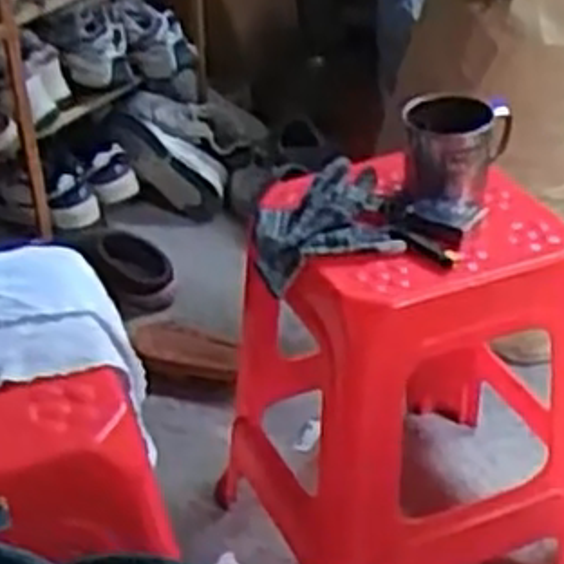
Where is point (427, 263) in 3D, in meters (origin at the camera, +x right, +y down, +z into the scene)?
(0.152, -0.019, 1.221)

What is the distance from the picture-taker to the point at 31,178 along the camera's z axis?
2223 mm

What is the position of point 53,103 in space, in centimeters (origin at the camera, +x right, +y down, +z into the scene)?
(-42.7, -33.1, 219.3)

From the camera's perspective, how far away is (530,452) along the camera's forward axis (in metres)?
1.74

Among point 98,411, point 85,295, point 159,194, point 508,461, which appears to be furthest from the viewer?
point 159,194

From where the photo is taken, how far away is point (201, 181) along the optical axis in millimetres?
2308

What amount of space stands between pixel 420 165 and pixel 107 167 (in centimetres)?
112.5

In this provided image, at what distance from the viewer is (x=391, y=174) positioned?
1399 millimetres

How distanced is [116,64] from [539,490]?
1.26 meters

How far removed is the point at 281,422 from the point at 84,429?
0.89 m

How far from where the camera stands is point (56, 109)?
2190mm

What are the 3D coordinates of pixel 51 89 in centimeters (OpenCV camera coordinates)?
(-43.0, -35.8, 219.4)

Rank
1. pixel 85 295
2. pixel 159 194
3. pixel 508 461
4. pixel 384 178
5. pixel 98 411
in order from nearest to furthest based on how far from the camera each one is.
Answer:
pixel 98 411, pixel 85 295, pixel 384 178, pixel 508 461, pixel 159 194

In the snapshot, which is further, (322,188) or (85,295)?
(322,188)

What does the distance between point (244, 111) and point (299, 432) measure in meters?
0.97

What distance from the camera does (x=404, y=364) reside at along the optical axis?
1224 millimetres

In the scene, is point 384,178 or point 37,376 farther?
point 384,178

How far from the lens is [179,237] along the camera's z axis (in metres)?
2.32

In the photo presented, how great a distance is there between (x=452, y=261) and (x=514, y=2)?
64.1 centimetres

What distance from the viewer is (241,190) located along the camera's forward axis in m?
2.34

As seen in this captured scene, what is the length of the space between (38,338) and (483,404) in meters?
0.98

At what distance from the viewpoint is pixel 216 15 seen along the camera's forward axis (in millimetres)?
2643

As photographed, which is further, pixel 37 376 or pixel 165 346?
pixel 165 346
